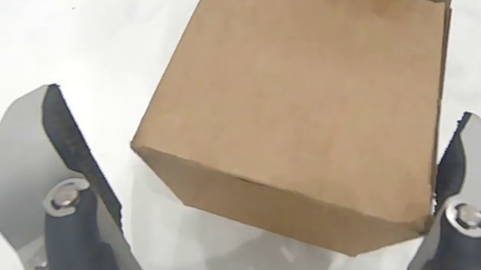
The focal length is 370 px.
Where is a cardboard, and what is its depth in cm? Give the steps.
Position in the image: (292, 112)
Endpoints: (178, 45), (437, 120)
Apparent size = sqrt((437 - 178)**2 + (120 - 45)**2) = 270 px
Actual size ~ 7.9 cm
Distance = focal length * actual size / apparent size = 370 * 7.9 / 270 = 10.8 cm
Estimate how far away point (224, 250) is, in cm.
15.9
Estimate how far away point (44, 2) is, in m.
0.216
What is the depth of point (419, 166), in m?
0.098
